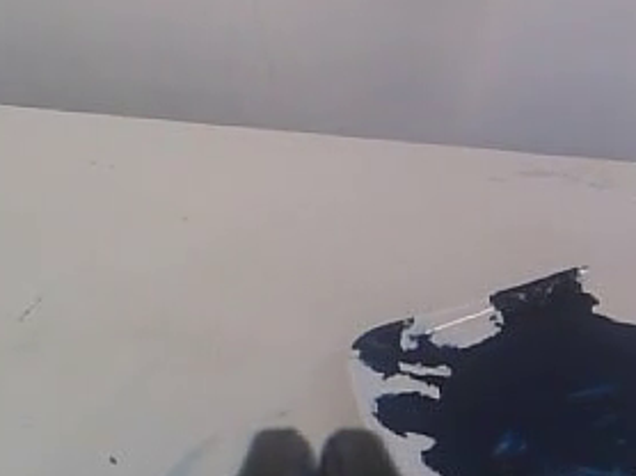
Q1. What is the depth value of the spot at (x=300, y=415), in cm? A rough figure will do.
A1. 63 cm

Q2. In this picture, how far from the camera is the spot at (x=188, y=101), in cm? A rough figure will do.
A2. 105 cm

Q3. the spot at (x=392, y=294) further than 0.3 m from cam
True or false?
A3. true

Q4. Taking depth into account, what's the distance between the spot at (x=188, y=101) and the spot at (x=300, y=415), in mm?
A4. 489 mm

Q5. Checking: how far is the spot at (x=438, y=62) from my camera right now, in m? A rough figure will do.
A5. 0.91 m

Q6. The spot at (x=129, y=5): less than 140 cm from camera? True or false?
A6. true

